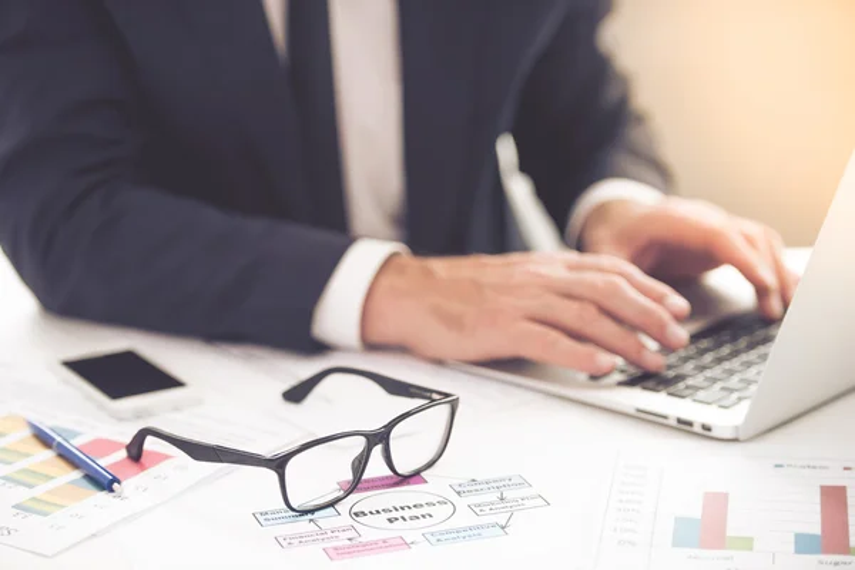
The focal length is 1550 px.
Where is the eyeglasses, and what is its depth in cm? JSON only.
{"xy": [338, 452], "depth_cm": 86.6}
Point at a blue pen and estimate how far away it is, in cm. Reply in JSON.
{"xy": [76, 458], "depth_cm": 84.5}
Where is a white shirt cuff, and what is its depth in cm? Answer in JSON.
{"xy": [349, 292], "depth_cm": 103.2}
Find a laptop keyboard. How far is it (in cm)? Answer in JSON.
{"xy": [714, 364], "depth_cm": 97.8}
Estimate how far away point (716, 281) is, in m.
1.19
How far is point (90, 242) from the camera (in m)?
1.10
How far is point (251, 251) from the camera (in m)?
1.06
